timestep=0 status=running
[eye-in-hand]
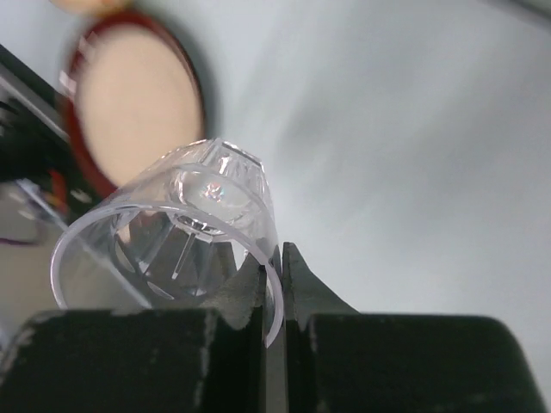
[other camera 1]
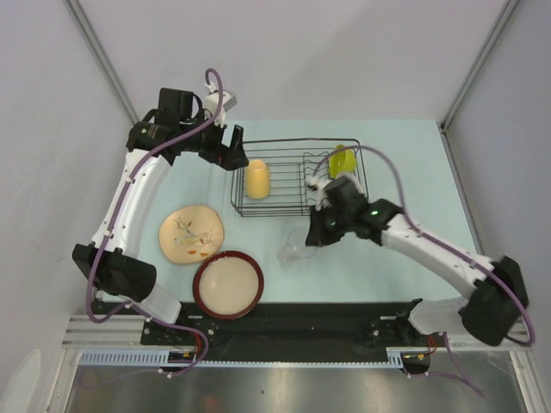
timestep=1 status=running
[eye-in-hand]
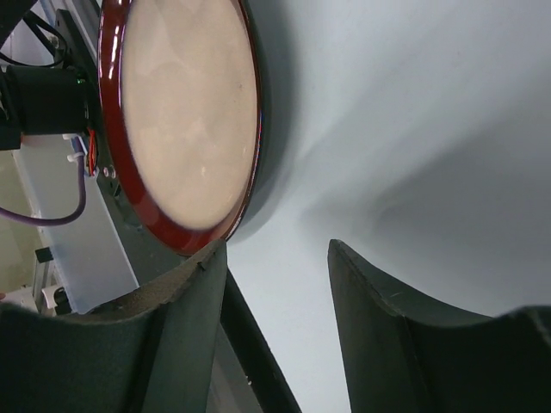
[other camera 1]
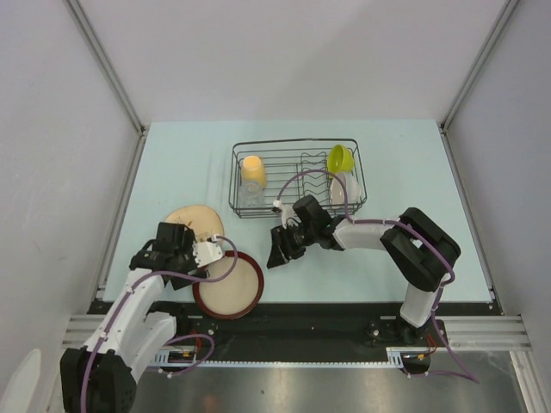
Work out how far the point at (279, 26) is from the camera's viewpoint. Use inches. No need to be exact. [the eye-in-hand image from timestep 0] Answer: 10 inches
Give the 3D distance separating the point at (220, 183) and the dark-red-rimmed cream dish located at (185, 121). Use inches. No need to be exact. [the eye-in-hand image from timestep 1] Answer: 2 inches
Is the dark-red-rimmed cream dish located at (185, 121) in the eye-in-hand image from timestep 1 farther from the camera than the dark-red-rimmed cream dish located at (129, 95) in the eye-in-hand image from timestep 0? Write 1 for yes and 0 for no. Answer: 0
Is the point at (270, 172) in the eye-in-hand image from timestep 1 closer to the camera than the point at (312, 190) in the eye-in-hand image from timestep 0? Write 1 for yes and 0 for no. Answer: 1
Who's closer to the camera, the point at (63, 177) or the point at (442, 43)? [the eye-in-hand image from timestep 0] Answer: the point at (442, 43)
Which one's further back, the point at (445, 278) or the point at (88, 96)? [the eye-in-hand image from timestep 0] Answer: the point at (88, 96)
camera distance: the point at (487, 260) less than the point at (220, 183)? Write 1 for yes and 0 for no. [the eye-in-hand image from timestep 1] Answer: 1
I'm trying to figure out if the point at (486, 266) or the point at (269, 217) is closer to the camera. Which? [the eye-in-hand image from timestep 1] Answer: the point at (486, 266)
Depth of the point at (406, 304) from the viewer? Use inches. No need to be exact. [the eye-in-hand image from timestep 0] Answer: 11 inches
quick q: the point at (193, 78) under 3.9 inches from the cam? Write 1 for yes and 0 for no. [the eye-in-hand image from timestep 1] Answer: 0
